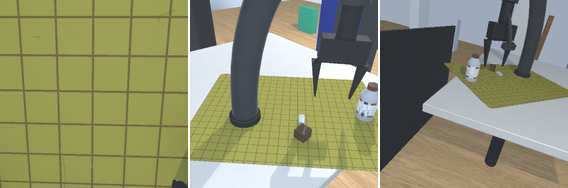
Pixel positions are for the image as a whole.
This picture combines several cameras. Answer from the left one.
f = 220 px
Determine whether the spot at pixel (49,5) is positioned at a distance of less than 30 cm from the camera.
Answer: yes
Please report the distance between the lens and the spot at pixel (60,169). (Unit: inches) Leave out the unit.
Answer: 6.8
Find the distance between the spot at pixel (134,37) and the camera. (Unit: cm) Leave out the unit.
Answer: 15.0
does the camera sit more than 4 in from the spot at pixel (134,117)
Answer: yes
